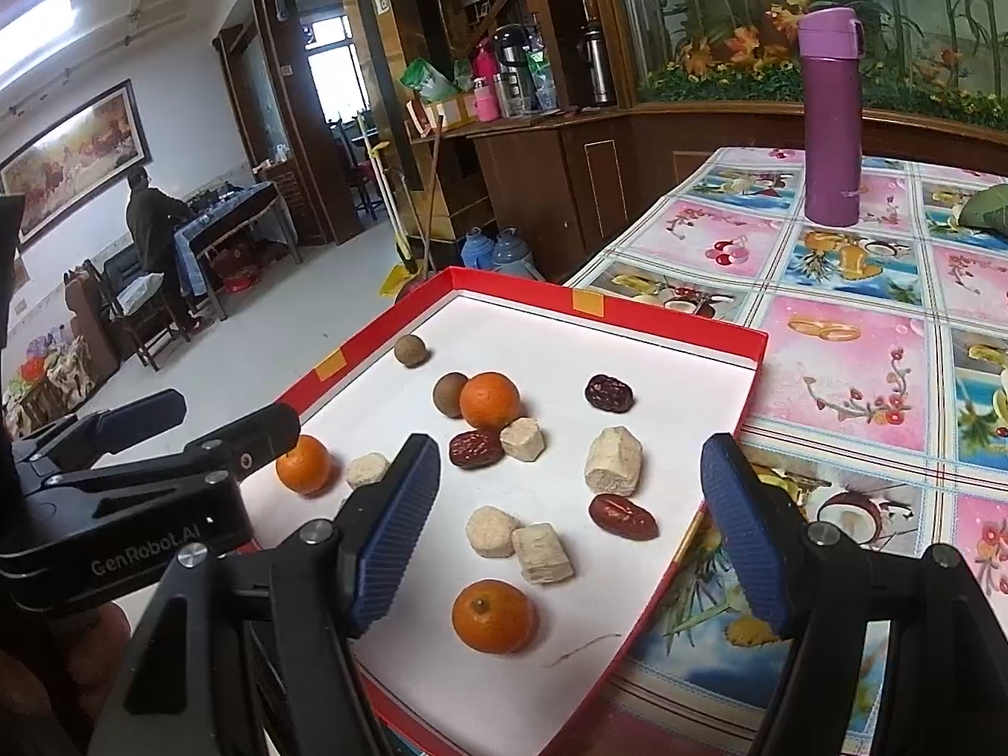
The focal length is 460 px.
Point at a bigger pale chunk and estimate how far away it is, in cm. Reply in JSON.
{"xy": [613, 461], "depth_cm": 20.2}
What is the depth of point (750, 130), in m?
1.202
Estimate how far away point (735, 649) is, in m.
0.140
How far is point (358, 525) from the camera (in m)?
0.072
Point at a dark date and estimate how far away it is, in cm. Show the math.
Location: (608, 393)
Opposite edges: (586, 386), (635, 403)
Size in the image = sqrt((635 - 586)^2 + (403 - 386)^2) = 52 px
Real size: about 2.9 cm
Distance = focal length * real size / size in the image = 460 * 2.9 / 52 = 25.7 cm
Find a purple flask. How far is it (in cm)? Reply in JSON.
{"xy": [831, 117], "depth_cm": 35.6}
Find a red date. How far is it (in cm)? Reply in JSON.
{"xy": [622, 516], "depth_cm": 18.8}
